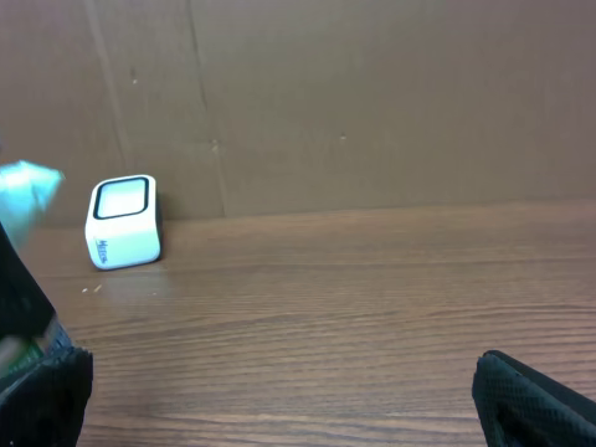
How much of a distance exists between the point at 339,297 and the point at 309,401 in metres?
0.137

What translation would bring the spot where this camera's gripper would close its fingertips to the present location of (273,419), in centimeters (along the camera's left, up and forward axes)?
(1.5, -11.2, 20.5)

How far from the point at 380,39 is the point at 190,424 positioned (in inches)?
19.34

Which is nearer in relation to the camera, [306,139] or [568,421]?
[568,421]

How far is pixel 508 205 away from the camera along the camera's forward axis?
60.0 centimetres

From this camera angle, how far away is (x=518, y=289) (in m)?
0.418

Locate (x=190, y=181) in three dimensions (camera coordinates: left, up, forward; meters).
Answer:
(0.170, 0.066, 0.631)

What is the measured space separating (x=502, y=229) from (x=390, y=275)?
18.6cm

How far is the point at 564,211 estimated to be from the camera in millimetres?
569

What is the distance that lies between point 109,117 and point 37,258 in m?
0.234

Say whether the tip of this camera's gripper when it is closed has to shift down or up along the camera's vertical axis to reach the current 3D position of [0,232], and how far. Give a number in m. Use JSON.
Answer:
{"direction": "up", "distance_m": 0.030}

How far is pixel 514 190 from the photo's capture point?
60.8cm

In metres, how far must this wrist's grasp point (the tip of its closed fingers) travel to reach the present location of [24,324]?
0.139

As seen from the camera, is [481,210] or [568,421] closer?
[568,421]

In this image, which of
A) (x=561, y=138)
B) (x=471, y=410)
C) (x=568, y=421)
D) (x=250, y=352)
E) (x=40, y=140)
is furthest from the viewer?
(x=40, y=140)

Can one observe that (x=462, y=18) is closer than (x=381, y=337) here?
No

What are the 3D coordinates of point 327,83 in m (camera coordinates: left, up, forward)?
(-0.040, 0.193, 0.556)

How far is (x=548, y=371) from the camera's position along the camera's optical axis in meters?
0.321

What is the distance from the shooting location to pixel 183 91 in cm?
57.1

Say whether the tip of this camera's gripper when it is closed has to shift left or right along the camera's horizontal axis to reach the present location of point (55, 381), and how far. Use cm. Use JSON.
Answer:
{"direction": "left", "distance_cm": 4.6}

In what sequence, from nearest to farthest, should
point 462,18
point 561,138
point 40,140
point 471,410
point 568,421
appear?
point 568,421, point 471,410, point 462,18, point 561,138, point 40,140

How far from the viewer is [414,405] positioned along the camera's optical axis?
30.2 centimetres

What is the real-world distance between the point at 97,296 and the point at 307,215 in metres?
0.314

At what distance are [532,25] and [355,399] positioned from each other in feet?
1.641

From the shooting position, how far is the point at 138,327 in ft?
1.343

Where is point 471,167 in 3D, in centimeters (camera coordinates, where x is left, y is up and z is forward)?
(-25.2, 8.3, 59.5)

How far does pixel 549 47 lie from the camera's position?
521 mm
